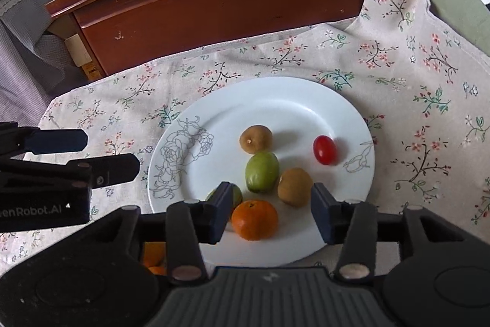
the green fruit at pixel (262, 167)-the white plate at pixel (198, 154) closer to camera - the green fruit
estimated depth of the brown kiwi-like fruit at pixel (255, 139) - 24.6 centimetres
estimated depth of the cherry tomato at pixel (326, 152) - 23.2 centimetres
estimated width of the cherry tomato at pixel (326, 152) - 2.0 centimetres
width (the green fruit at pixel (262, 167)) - 2.7 centimetres
